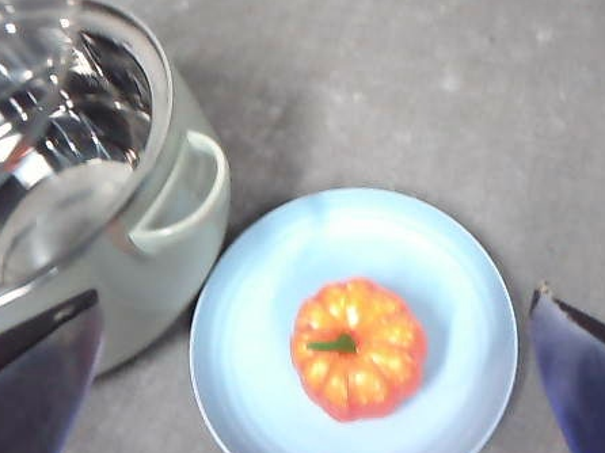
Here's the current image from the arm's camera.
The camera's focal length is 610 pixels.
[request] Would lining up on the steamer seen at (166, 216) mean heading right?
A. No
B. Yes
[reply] A
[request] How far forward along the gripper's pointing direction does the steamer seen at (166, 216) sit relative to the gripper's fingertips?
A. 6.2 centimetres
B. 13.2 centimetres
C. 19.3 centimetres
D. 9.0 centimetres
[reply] C
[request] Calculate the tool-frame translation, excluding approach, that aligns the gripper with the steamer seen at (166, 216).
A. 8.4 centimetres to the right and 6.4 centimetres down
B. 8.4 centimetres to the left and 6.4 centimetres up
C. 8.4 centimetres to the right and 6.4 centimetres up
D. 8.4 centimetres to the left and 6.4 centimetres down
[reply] D
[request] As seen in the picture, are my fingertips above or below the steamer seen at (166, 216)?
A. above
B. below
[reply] B
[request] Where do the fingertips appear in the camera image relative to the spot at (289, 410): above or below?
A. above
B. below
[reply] A
